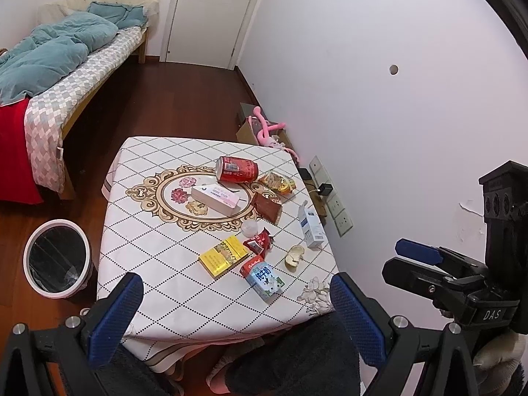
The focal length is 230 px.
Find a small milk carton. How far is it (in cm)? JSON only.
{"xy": [265, 279], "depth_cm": 43.8}
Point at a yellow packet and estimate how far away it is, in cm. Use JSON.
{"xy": [223, 255], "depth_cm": 46.9}
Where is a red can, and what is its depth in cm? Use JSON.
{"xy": [236, 170], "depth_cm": 58.3}
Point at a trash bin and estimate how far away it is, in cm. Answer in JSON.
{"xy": [56, 258], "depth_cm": 61.2}
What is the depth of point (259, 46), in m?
1.785
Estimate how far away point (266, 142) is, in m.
1.236
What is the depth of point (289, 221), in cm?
59.3
